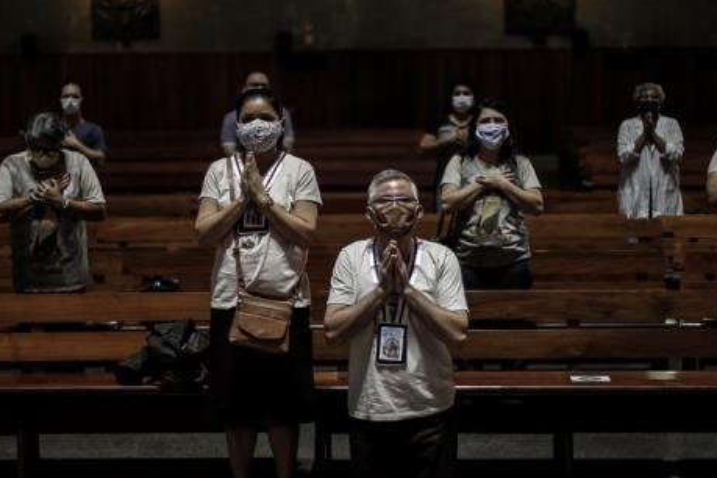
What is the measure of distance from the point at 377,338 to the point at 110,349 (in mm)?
1621

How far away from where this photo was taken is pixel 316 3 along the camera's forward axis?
1791cm

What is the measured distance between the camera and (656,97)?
8.80m

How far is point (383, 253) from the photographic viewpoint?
5394 mm

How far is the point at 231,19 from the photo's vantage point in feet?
59.0

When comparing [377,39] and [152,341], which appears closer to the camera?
[152,341]

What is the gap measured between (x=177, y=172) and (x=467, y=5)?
20.9ft

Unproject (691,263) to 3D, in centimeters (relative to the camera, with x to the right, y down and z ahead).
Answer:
(191, 14, 839)

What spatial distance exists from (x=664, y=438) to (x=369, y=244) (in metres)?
2.24

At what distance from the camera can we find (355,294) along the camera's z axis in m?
5.53

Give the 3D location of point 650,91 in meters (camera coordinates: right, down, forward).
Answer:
(1.75, -0.88, 8.78)

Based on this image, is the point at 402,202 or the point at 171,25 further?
the point at 171,25

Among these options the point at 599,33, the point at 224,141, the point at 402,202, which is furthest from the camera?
the point at 599,33

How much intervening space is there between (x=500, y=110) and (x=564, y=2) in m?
11.3

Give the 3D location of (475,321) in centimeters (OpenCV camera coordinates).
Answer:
(54, 38, 677)

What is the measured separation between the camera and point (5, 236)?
9.29 meters

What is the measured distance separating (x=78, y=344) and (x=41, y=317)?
0.32m

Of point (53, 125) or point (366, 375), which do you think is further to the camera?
point (53, 125)

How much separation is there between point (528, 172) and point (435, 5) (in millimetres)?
11483

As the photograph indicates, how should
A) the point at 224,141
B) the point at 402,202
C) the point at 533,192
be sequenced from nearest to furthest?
the point at 402,202
the point at 533,192
the point at 224,141

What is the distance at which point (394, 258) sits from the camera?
5.31m

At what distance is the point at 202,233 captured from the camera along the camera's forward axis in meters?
5.53

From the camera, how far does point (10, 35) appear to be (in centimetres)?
1808
